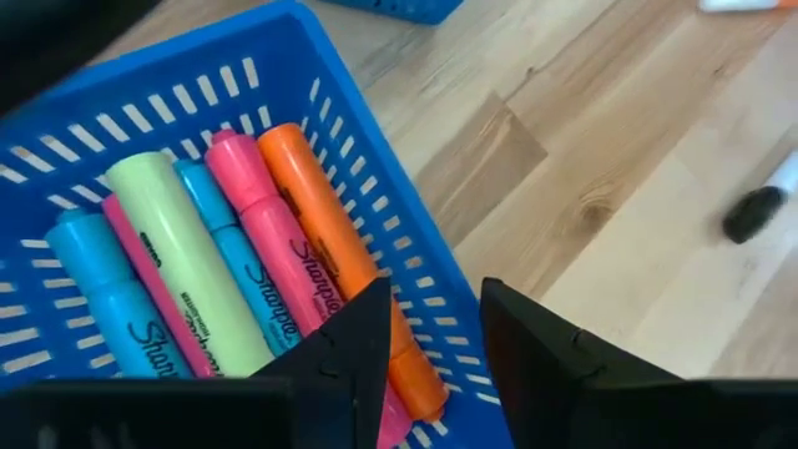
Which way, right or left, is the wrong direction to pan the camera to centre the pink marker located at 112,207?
right
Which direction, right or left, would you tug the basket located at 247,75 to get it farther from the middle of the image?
left
